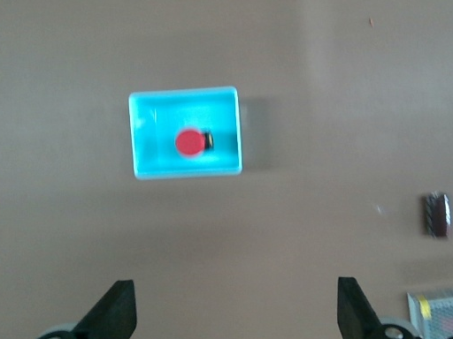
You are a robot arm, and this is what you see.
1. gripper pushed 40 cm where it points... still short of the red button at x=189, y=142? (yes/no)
no
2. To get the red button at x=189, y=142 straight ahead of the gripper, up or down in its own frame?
up
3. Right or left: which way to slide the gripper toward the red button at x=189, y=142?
left
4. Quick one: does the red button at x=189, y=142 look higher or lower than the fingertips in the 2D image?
higher
